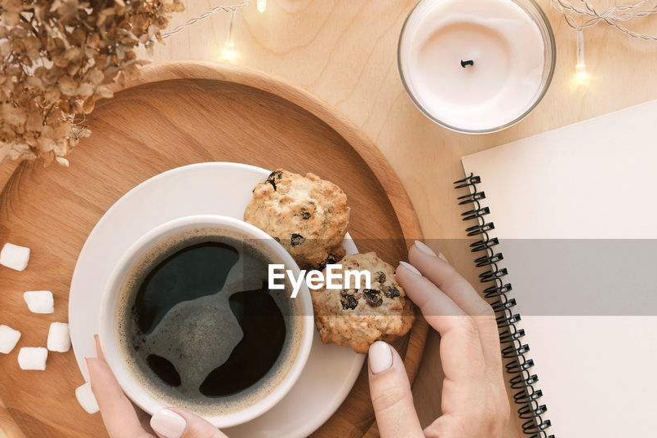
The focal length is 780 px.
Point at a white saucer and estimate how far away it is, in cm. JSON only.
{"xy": [208, 201], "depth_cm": 39.6}
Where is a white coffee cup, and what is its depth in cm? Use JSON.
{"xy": [113, 315], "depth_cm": 36.0}
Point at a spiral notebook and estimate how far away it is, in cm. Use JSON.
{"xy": [623, 318], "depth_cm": 43.1}
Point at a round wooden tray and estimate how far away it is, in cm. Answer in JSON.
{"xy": [77, 203], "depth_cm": 41.4}
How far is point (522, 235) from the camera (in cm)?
43.1
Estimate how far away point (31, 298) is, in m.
0.410
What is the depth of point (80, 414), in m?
0.414
